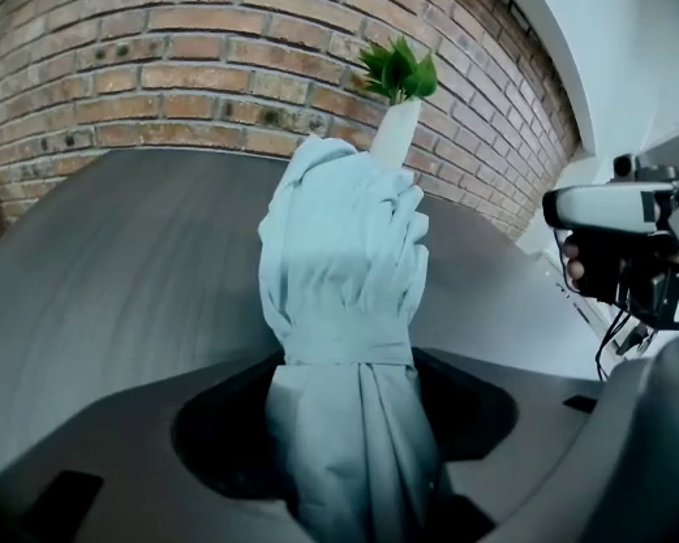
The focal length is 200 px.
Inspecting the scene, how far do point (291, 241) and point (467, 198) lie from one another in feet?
2.69

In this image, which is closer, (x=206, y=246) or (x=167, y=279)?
(x=167, y=279)

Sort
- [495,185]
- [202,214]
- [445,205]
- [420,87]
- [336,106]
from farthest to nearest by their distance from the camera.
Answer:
[495,185]
[445,205]
[336,106]
[420,87]
[202,214]

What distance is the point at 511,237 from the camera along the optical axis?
998 mm

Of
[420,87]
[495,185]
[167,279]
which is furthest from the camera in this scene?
[495,185]

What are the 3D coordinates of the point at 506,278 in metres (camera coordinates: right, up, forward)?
(0.351, -0.019, 0.338)

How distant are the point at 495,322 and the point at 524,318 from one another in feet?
0.33

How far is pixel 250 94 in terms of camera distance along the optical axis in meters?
0.29

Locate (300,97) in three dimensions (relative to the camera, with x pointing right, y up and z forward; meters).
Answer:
(-0.086, 0.359, 0.318)

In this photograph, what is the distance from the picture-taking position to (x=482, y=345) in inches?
7.44

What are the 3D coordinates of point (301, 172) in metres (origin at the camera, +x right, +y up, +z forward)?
(-0.019, 0.050, 0.091)

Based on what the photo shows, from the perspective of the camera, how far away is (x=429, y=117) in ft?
1.33

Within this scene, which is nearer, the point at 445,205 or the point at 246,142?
the point at 246,142

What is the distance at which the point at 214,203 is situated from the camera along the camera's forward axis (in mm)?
224

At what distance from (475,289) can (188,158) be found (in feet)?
1.85

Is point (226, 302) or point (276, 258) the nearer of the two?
point (276, 258)

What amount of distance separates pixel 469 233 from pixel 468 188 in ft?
1.02

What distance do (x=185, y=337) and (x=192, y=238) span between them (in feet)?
0.35

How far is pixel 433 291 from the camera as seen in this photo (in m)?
0.23

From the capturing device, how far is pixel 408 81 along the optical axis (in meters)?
0.22

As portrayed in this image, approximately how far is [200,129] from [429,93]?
453mm

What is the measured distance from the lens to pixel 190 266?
152 mm

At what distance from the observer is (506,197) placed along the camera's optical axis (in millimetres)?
713
